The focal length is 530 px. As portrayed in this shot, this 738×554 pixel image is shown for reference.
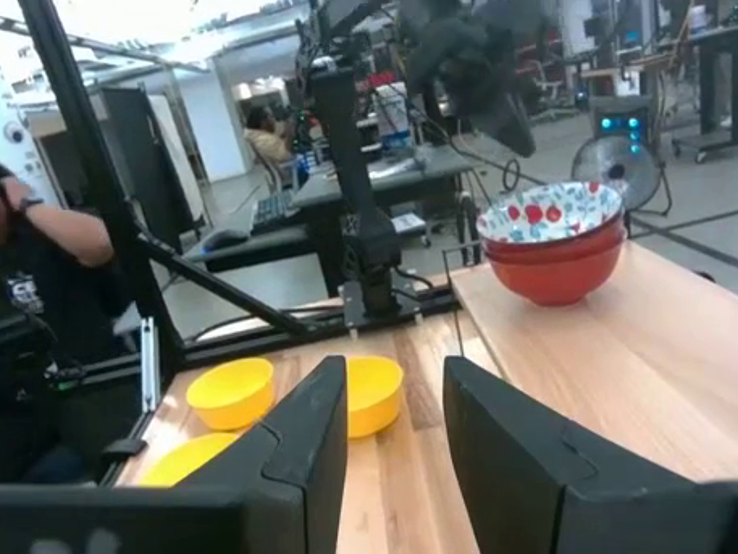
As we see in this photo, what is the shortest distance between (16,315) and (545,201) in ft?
2.67

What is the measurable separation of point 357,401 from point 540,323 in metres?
0.27

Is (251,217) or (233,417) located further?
(251,217)

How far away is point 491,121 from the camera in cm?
46.8

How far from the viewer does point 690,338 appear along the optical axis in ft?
1.24

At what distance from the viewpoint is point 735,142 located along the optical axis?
4.28 metres

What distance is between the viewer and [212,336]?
94.1cm

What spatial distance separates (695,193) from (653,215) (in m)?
0.49

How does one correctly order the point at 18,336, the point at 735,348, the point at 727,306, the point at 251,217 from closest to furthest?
1. the point at 735,348
2. the point at 727,306
3. the point at 18,336
4. the point at 251,217

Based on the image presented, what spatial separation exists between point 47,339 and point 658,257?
903mm

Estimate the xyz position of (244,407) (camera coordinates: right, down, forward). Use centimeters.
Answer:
(-15.7, 16.4, 64.9)

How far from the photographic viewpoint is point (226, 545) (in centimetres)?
3.6

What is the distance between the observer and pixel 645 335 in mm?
394

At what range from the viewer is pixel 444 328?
809mm

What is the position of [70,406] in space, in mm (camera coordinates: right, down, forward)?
(-521, 225, 880)

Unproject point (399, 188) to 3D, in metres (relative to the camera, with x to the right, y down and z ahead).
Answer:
(0.072, -0.214, 1.274)

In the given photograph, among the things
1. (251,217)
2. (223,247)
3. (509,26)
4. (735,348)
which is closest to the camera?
(735,348)

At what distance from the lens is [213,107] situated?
490.4cm

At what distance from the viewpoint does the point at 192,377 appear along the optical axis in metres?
0.84

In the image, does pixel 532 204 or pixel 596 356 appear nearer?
pixel 596 356

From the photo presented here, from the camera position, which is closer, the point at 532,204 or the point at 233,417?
the point at 532,204

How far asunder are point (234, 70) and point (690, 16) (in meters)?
3.79

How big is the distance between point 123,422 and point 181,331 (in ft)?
0.59
